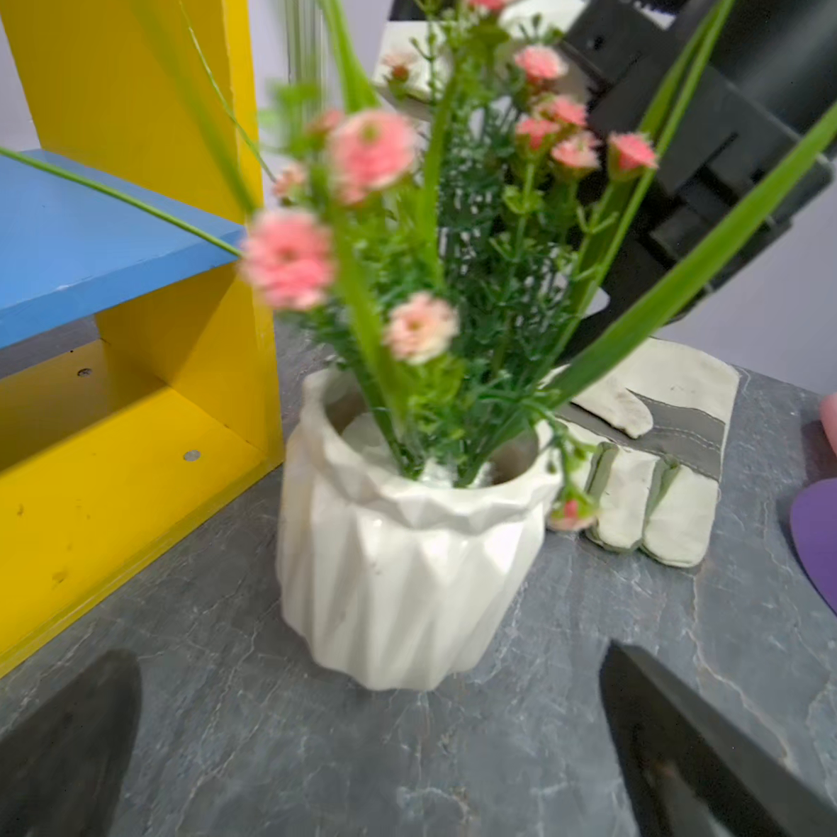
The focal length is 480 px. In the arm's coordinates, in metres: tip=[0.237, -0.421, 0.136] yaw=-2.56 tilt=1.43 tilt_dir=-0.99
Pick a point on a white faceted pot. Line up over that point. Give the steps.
White faceted pot: at (404, 576)
Spot straight below the gripper: below the image
Gap right in the image ≈ 0.011 m
Gap up in the image ≈ 0.032 m
Image right, in the arm's axes = (cos(yaw), sin(yaw)) = (cos(-2.56), sin(-2.56)) = (-0.836, -0.549)
Image up, in the arm's axes = (-sin(yaw), cos(yaw)) = (0.549, -0.836)
Move = gap right × image right + gap up × image up = 0.011 × (-0.836, -0.549) + 0.032 × (0.549, -0.836) = (0.008, -0.033) m
Goal = tip + move = (0.237, -0.421) + (0.008, -0.033) = (0.245, -0.454) m
Length of the move = √(0.008² + (-0.033)²) = 0.034 m
Already lined up (within 0.02 m)? 0.034 ≥ 0.02, so no
